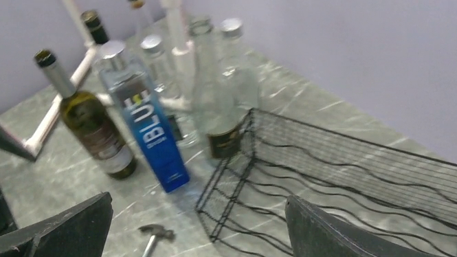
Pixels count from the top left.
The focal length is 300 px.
### is the gripper right of the label at (224, 142)
nope

### How far must the jaws travel forward to reach the level of the green wine bottle at (88, 123) (cm)?
approx. 28.7 cm

### left shift needed to align gripper with the green wine bottle at (88, 123)?
yep

